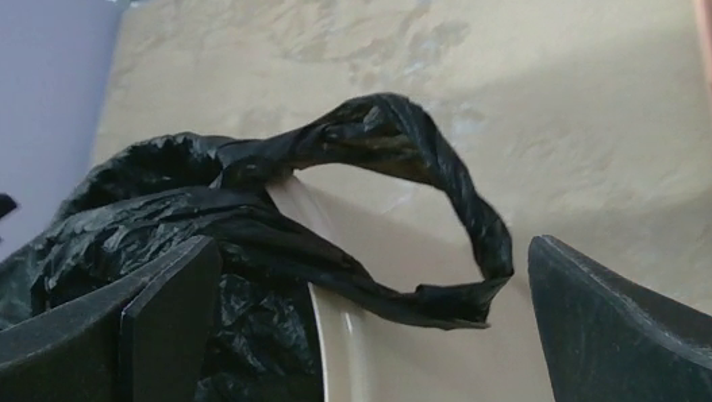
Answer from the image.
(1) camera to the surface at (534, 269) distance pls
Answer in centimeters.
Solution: 14.7 centimetres
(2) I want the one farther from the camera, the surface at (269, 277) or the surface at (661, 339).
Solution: the surface at (269, 277)
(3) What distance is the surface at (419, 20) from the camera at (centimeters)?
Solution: 51.2 centimetres
